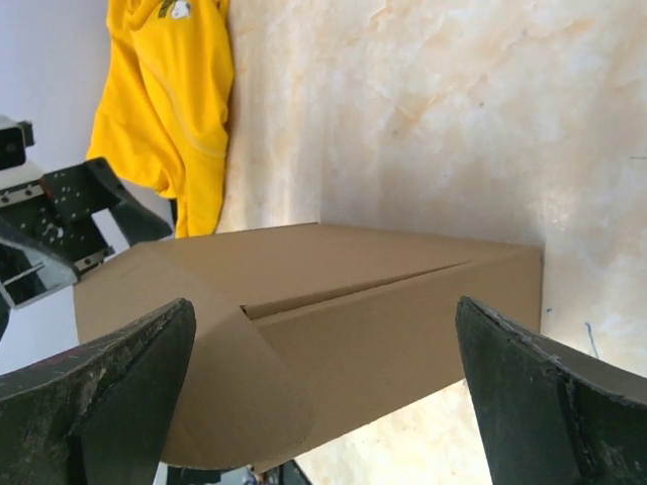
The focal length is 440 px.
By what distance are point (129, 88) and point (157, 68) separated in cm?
9.7

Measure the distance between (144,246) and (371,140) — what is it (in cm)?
20.6

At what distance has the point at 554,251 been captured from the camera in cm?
24.4

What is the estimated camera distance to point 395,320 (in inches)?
7.41

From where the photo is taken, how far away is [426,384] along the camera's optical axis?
206 mm

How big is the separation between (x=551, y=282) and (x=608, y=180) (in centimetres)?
6.4

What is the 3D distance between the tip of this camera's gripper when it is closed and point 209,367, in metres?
0.042

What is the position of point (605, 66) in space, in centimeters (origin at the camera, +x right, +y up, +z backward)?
(14.0, 8.8, -21.2)

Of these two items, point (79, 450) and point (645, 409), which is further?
point (79, 450)

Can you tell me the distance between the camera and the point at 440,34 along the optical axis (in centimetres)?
30.3

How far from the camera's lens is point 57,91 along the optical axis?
2.404 ft

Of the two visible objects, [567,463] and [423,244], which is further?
[423,244]

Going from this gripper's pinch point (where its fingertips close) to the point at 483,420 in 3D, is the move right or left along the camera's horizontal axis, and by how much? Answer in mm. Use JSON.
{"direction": "right", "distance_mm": 44}

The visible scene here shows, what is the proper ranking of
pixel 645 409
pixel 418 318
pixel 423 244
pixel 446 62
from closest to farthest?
pixel 645 409 < pixel 418 318 < pixel 423 244 < pixel 446 62

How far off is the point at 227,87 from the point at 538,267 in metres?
0.537

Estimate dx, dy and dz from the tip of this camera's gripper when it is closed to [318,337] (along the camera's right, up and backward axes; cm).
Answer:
(-0.2, -1.5, -1.8)

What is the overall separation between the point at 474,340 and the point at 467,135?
19.8cm

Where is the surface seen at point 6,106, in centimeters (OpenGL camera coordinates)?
(-50.2, 21.5, -70.2)

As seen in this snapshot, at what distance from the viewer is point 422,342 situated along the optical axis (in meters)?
0.200

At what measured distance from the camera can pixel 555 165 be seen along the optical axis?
0.240m

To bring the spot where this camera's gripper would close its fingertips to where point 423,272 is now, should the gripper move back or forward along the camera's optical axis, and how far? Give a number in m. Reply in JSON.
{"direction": "forward", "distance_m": 0.055}

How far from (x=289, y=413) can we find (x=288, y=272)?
0.094m

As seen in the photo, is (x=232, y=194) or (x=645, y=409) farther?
(x=232, y=194)

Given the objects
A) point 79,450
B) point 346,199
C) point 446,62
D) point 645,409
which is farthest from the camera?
point 346,199

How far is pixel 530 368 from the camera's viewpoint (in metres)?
0.093

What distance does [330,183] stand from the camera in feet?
1.475

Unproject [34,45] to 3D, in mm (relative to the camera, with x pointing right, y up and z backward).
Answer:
(-459, 313, -704)
